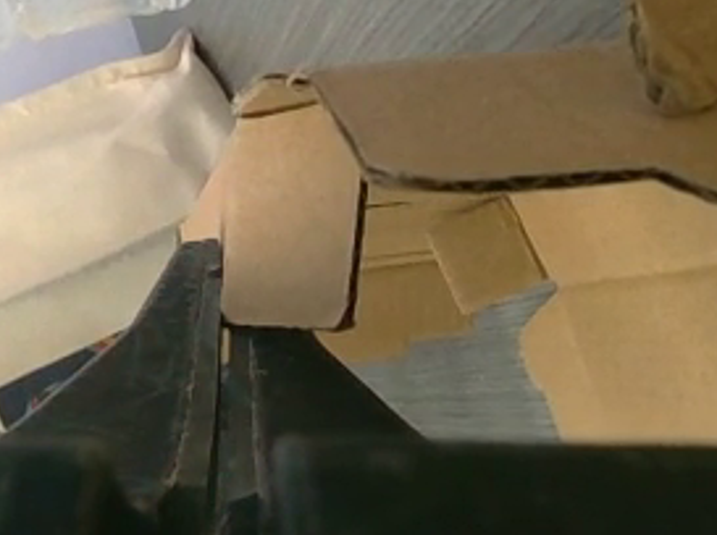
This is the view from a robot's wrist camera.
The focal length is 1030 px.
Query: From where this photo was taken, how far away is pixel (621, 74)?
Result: About 110 millimeters.
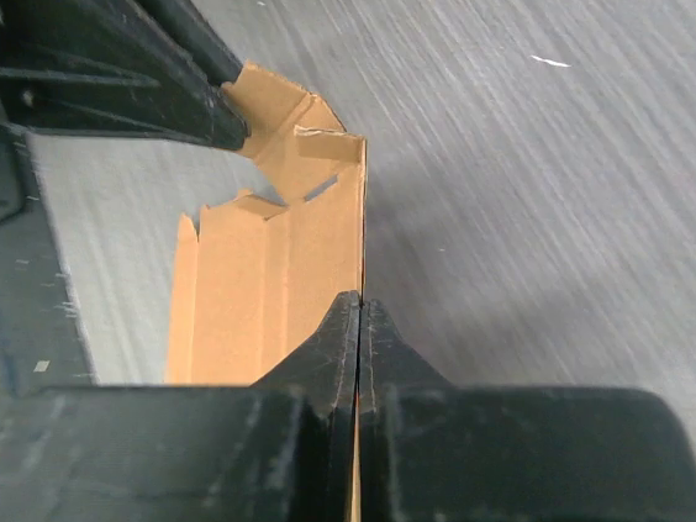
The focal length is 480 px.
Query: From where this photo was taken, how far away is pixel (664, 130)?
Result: About 285 millimeters.
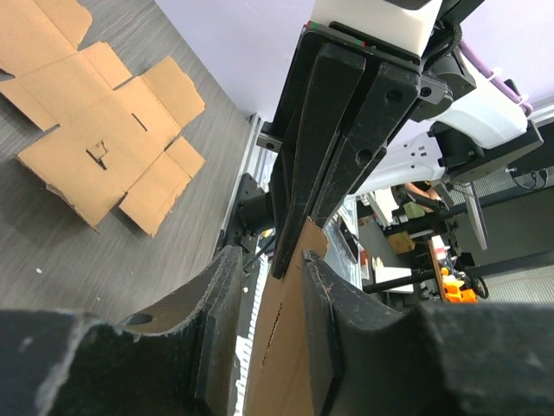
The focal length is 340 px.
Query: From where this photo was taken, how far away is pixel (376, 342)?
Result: About 46 millimeters.
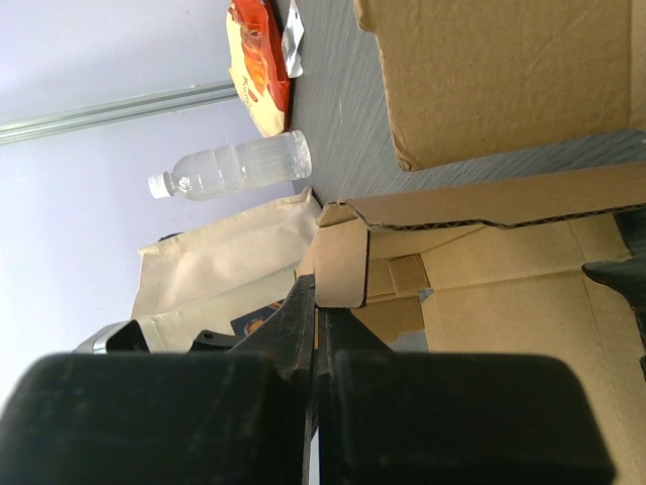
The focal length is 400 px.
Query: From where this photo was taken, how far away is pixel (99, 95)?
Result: About 755 millimeters.
